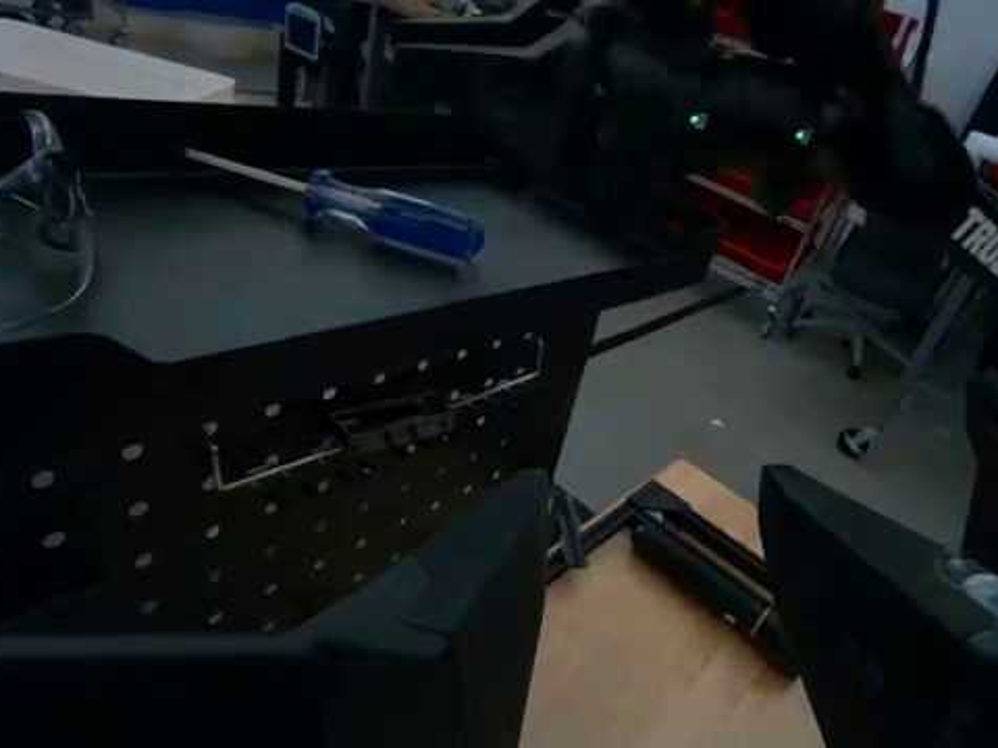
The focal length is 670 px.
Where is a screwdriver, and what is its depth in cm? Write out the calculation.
Position in the image: (425, 229)
Edge pixels: (186, 150), (482, 248)
Size in pixels = √((482 - 186)² + (248 - 150)²) = 312 px
Actual size ≈ 17.3 cm
Depth = focal length · actual size / size in pixels = 670 · 17.3 / 312 = 37.2 cm
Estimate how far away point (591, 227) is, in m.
0.46
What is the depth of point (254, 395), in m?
0.20
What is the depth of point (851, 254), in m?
3.47
